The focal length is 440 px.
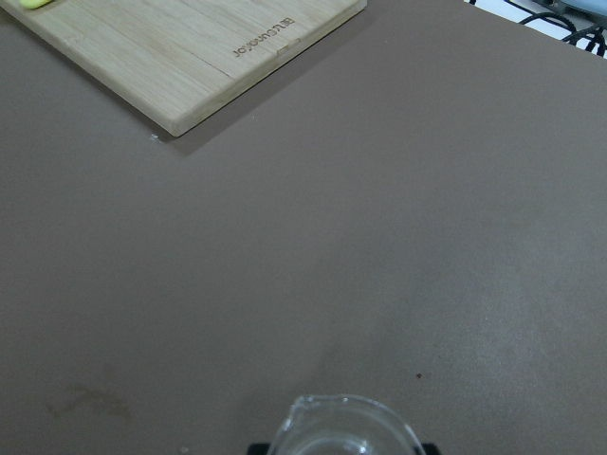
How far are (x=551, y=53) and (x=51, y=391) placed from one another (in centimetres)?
45.9

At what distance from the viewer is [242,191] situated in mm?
305

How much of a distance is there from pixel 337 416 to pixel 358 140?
0.213 meters

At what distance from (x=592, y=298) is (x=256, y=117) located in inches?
10.27

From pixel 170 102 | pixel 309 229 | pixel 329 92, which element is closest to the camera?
pixel 309 229

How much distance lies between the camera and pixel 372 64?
38.2cm

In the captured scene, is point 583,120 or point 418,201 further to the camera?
point 583,120

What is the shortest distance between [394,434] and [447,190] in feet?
0.599

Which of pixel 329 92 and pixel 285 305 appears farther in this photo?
pixel 329 92

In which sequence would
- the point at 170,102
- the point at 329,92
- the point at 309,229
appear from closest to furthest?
the point at 309,229 < the point at 170,102 < the point at 329,92

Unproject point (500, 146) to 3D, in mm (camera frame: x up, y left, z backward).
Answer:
(60, -147, -329)

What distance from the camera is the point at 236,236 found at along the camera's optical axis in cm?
28.5

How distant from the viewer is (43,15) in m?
0.395

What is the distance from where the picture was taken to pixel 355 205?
11.77 inches

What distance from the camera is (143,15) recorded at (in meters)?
0.394

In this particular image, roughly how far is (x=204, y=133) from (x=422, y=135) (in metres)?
0.167

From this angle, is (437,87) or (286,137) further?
(437,87)

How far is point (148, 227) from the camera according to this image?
11.37 inches

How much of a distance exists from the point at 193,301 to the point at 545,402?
200mm

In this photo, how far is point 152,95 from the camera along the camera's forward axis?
336 millimetres

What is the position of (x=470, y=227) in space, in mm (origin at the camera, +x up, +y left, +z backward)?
(-1, -110, -289)

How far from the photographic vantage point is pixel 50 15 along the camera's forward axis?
0.395m

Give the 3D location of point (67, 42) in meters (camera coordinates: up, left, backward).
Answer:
(0.157, 0.202, -0.373)
